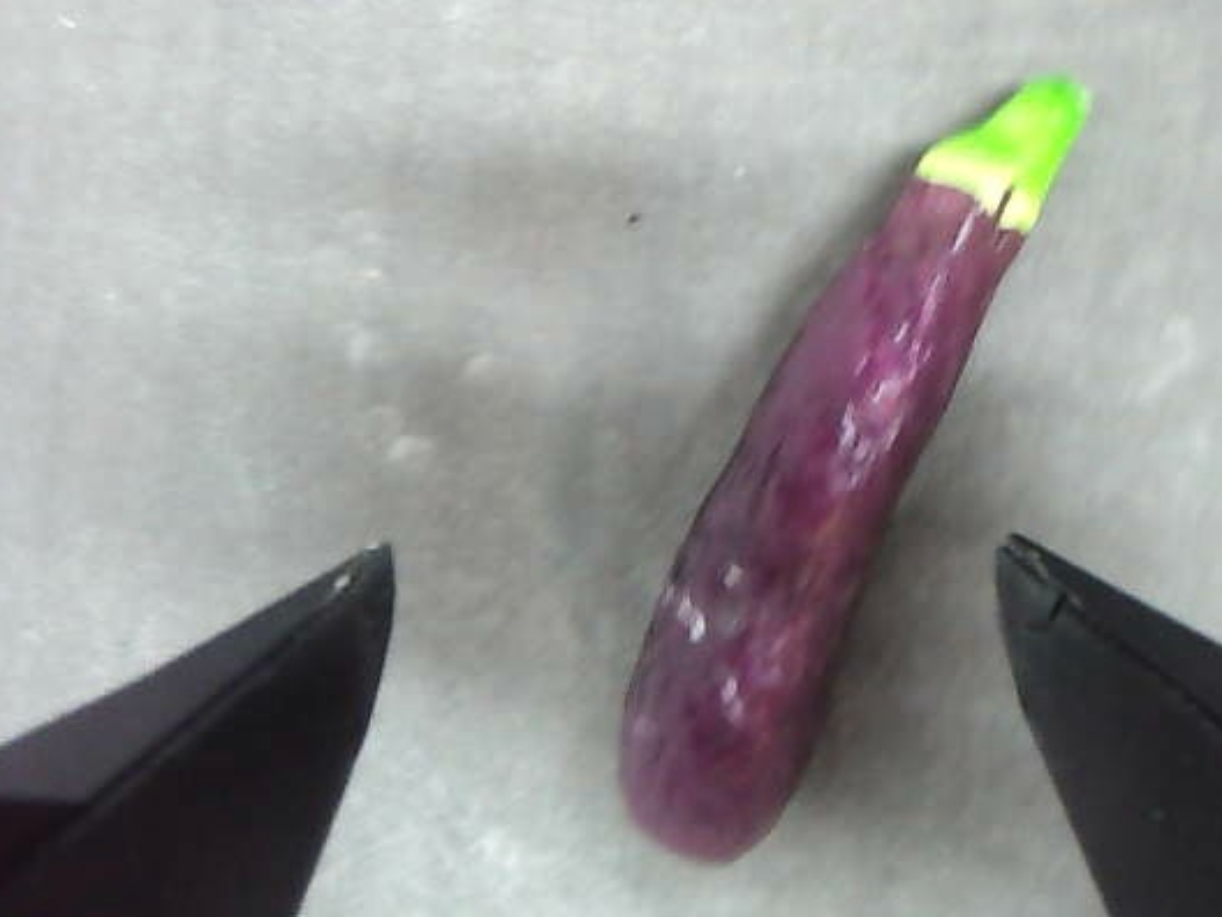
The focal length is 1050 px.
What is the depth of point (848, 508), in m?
0.201
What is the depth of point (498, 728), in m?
0.273
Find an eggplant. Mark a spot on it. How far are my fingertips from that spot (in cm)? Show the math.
Where the fingertips would meet: at (694, 575), depth ≈ 13.3 cm
Eggplant: at (720, 721), depth ≈ 20.5 cm
Ahead = object depth - fingertip depth = 20.5 - 13.3 = 7.2 cm
Right of the fingertips ≈ 0.5 cm
Down from the fingertips ≈ 4.3 cm
Total distance = sqrt(ahead^2 + right^2 + down^2) = sqrt(7.2^2 + 0.5^2 + 4.3^2) = 8.4 cm
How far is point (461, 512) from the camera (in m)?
0.279
